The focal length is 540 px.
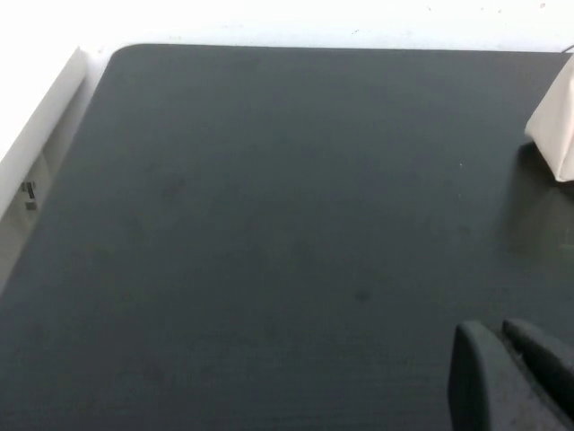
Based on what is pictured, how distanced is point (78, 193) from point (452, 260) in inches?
9.61

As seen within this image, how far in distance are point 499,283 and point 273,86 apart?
0.26 meters

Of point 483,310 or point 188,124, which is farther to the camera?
point 188,124

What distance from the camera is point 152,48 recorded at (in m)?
0.53

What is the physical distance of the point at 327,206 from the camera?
35.7cm

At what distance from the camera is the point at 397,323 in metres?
0.29

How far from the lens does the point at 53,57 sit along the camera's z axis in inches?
20.12

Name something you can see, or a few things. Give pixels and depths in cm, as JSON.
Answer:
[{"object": "white ledge", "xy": [40, 135], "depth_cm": 44.6}]

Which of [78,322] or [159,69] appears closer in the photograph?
[78,322]

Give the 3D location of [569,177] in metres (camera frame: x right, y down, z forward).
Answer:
(0.198, -0.032, 0.379)

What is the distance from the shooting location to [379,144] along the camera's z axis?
413 mm

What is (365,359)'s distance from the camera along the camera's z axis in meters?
0.27

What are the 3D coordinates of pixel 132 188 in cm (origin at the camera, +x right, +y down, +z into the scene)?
(-10.3, -2.4, 36.8)

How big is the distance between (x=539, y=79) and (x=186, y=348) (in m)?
0.41

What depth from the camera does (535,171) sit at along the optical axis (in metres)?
0.39

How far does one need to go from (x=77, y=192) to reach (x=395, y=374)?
23.6cm

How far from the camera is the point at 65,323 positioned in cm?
28.5

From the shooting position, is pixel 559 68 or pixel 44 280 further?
pixel 559 68
